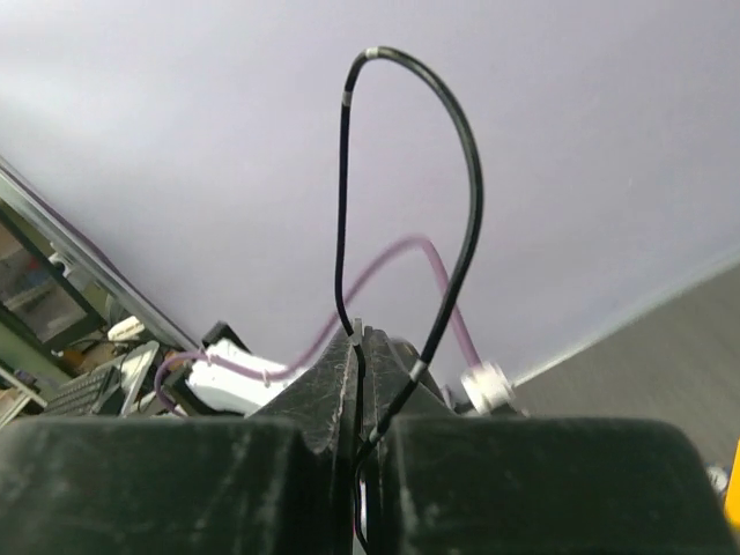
The camera is separated from point (496, 253) by 77.7 centimetres.
The camera is separated from point (207, 359) by 52.5 centimetres.
The camera is separated from point (354, 45) by 64.3 centimetres.
The camera is separated from point (212, 297) by 81.4 centimetres.
The camera is separated from point (565, 43) by 64.2 centimetres.
The camera is separated from point (239, 214) by 74.9 centimetres.
The camera is separated from point (234, 175) by 72.2 centimetres.
